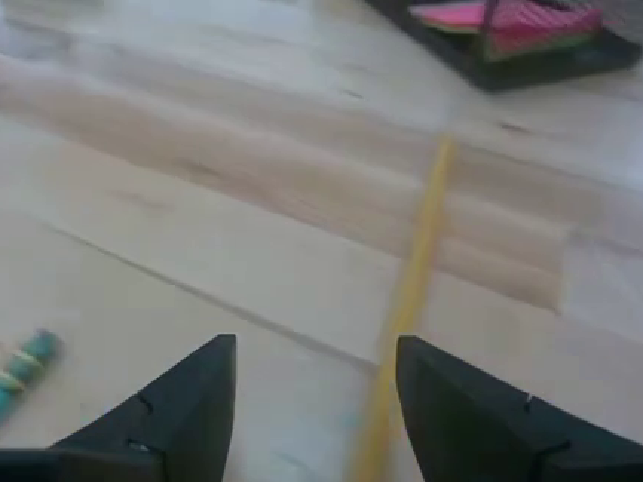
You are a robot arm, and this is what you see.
1. which way does the yellow pencil at <364, 475> need to move to get to the teal pen at <8, 383>? left or right?
A. left
B. right
A
2. In the frame, which way do you look from the yellow pencil at <364, 475> to find the teal pen at <8, 383>: down or up?
A. down
B. up
B
